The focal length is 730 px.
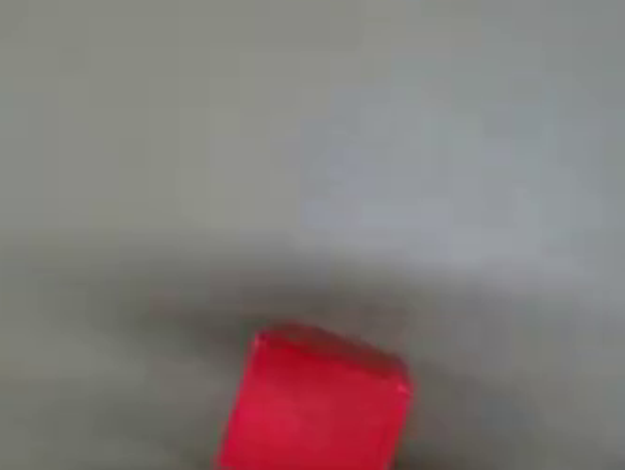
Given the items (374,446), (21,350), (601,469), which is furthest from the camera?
(21,350)

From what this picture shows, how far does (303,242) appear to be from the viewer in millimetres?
260

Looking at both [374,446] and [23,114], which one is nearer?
[374,446]

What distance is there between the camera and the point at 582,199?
25.2 centimetres

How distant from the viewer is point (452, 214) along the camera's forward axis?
0.256 m

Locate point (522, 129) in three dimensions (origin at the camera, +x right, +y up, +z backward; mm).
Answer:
(72, 36, -254)

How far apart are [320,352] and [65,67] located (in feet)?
0.461

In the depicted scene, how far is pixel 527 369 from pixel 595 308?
0.103ft

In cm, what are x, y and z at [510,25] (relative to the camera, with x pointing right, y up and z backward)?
(6.7, 7.0, -25.6)

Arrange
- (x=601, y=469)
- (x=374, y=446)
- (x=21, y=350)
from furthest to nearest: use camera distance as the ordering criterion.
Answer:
(x=21, y=350), (x=601, y=469), (x=374, y=446)

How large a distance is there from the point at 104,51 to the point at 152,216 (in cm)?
6.0

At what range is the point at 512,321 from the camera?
0.253 metres

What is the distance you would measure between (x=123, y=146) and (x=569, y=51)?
0.517ft

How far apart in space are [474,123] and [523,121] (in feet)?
0.055

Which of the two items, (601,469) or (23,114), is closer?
(601,469)

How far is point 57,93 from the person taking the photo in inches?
10.63

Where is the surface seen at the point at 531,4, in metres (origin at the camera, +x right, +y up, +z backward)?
(0.074, 0.077, -0.255)

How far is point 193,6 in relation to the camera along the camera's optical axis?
0.266 metres

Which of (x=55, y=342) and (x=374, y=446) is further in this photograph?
(x=55, y=342)

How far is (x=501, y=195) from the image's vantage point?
0.835 ft

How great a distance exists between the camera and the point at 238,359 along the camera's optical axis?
0.261 m

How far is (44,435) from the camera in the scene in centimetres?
26.8

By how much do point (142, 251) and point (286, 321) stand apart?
0.057m
